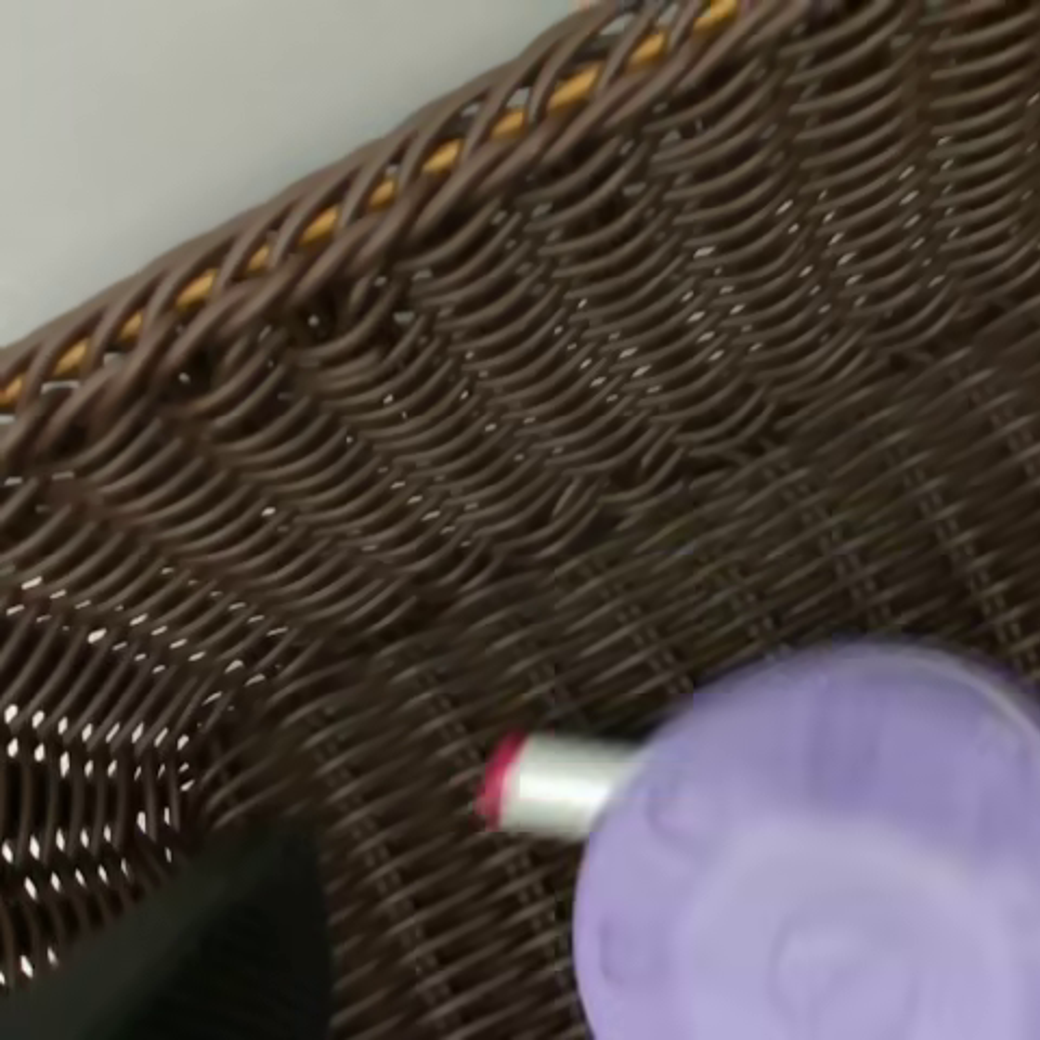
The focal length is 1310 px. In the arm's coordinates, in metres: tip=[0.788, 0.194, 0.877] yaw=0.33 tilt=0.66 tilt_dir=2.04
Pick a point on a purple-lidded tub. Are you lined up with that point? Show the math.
Purple-lidded tub: at (859, 846)
Going straight down, the gripper lands at: (776, 851)
Offset right in the image ≈ 0.012 m
Offset up in the image ≈ 0.001 m
Image right, in the arm's axes = (cos(yaw), sin(yaw)) = (cos(0.33), sin(0.33)) = (0.946, 0.324)
Image up, in the arm's axes = (-sin(yaw), cos(yaw)) = (-0.324, 0.946)
Move = offset right · image right + offset up · image up = 0.012 · (0.946, 0.324) + 0.001 · (-0.324, 0.946) = (0.011, 0.005) m
Target = tip + move = (0.788, 0.194) + (0.011, 0.005) = (0.799, 0.199) m
Distance to move = √(0.011² + 0.005²) = 0.012 m
Lined up (within 0.02 m)? 0.012 < 0.02, so yes
